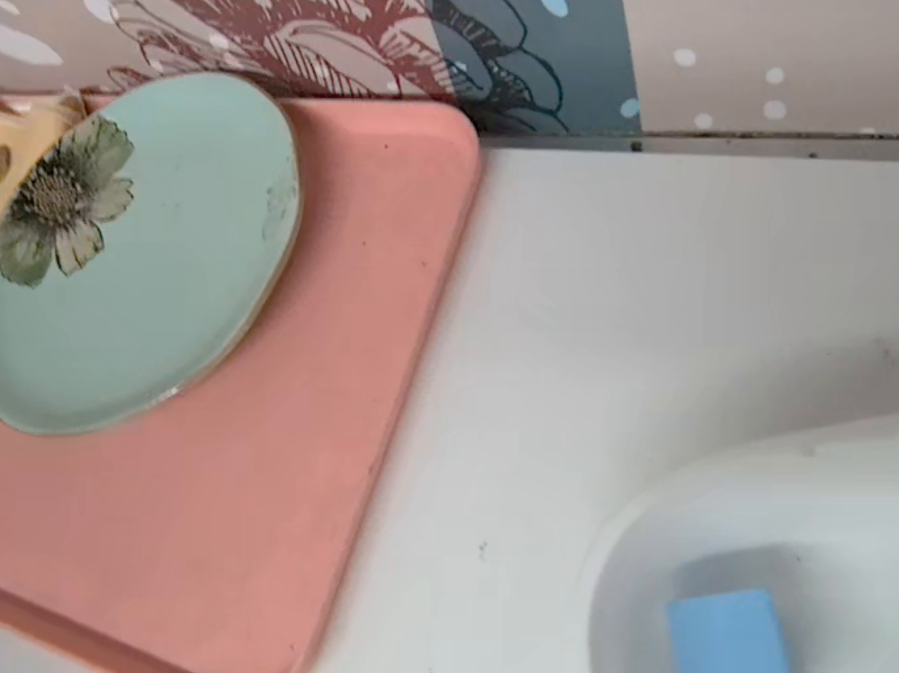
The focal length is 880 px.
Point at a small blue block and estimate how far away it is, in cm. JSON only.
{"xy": [729, 643], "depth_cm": 25.1}
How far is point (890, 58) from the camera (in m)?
0.331
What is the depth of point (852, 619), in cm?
26.7
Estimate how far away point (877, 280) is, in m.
0.311
